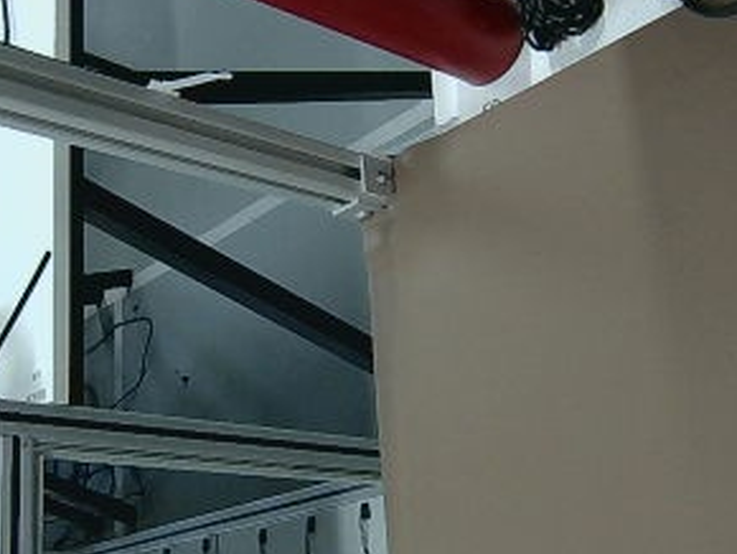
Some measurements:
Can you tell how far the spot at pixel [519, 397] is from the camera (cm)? 65.5cm.
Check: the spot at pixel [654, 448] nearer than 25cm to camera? No.
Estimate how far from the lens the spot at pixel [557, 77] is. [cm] 68.0cm.
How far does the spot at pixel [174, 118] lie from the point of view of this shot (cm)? 66.6cm.
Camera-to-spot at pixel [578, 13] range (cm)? 76.1cm.
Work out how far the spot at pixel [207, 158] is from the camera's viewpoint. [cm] 68.4cm.
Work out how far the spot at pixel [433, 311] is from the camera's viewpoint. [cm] 71.9cm.
